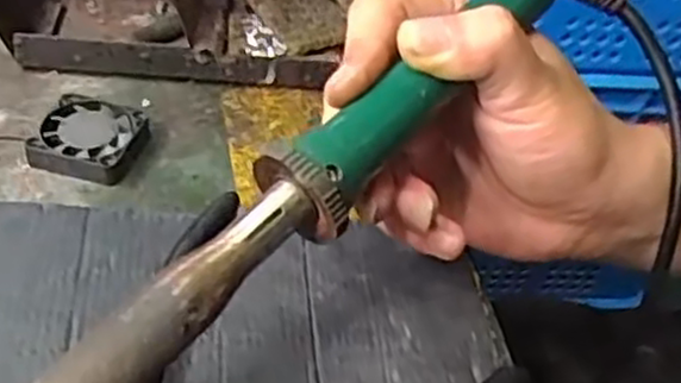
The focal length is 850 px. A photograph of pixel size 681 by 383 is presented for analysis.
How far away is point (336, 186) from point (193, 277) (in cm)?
4.9

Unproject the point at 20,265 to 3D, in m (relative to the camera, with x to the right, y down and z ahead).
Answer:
(-0.115, 0.027, 0.302)

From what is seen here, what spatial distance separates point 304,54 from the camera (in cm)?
40.2

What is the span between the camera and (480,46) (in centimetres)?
26.0

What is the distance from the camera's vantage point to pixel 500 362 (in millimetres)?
301

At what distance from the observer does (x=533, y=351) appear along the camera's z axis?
0.440 m

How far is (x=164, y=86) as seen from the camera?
39.8 centimetres

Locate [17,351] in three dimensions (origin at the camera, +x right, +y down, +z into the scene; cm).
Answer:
(-10.6, 5.3, 27.6)

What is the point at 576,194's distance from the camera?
29.4 cm

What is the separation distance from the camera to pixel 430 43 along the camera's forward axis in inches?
10.30

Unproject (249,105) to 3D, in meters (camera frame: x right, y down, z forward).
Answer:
(-0.043, -0.041, 0.400)

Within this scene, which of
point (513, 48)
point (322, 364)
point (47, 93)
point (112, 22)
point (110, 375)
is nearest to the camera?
point (110, 375)

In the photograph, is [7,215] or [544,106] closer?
[544,106]

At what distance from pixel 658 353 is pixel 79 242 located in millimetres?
294

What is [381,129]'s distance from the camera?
26.0 centimetres

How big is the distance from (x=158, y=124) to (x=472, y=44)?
0.170 meters

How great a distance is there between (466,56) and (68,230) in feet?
0.532

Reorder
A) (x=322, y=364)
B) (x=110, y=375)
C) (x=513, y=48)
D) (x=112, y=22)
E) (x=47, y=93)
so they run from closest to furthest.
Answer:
(x=110, y=375) < (x=513, y=48) < (x=322, y=364) < (x=47, y=93) < (x=112, y=22)

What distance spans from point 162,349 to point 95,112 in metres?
0.174

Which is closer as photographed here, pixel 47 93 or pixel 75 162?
pixel 75 162

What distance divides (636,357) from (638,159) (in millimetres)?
168

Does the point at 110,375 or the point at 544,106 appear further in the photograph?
the point at 544,106

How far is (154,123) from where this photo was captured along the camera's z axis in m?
0.380
